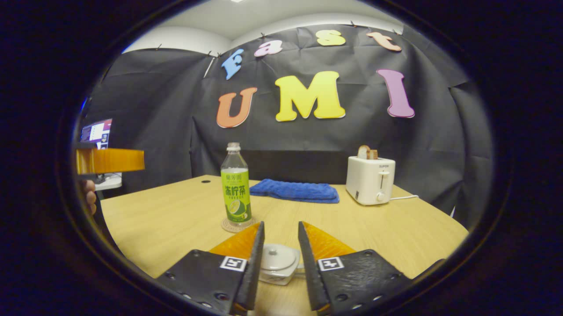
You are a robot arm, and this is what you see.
- I'd like the distance from the camera to the bottle at column 236, row 184. Give it in cm.
= 26.2
- Could you estimate how far pixel column 250, row 90 is from the camera, in cm?
= 76.1
- What distance is pixel column 250, row 123 from the camera at, in cm?
= 74.7
- How do pixel column 308, row 80 and pixel column 360, row 120 compare, which is closer to the camera?
= pixel column 360, row 120
- How far from the camera would you say pixel column 397, row 147 is, in cm?
= 48.2
- How far is pixel column 308, row 80 away from the bottle at column 236, row 184, in cm?
= 68.8
- How far from the camera would you say pixel column 327, row 142 is, in cm?
= 60.4
- camera to pixel column 287, row 64 distance pls
Give it in cm.
= 67.1
